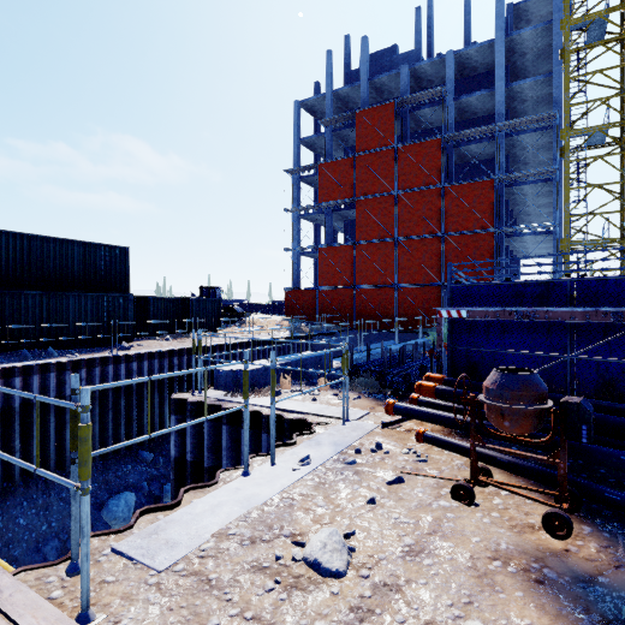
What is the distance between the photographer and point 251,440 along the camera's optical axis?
23.9 feet

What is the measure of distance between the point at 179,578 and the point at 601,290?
5.91 meters

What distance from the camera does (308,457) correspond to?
15.6 ft

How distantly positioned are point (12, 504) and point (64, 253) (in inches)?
437

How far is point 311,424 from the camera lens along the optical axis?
21.2 ft

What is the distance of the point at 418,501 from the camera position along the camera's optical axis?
3680 millimetres

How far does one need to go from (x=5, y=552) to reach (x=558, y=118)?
3622 centimetres

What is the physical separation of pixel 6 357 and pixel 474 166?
3620 cm

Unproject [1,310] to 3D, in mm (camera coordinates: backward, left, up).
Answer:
(-16024, 12174, 89)

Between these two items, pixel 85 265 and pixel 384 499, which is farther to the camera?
pixel 85 265

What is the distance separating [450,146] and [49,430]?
108 feet

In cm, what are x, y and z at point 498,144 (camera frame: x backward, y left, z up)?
(-2974, -1498, 1346)

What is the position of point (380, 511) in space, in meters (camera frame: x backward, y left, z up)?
(-3.52, -0.64, -1.82)

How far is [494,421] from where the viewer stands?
3458 mm

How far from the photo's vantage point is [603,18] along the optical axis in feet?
51.8

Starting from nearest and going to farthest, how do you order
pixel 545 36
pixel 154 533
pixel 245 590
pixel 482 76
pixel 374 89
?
pixel 245 590 → pixel 154 533 → pixel 545 36 → pixel 482 76 → pixel 374 89

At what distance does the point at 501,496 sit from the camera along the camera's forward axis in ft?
12.4

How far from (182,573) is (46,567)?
3.47 feet

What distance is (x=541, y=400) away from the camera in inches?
129

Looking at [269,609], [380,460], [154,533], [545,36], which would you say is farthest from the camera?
[545,36]

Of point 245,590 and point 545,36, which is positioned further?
point 545,36

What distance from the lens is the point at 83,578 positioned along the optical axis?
246 cm

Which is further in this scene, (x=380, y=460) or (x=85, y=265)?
(x=85, y=265)
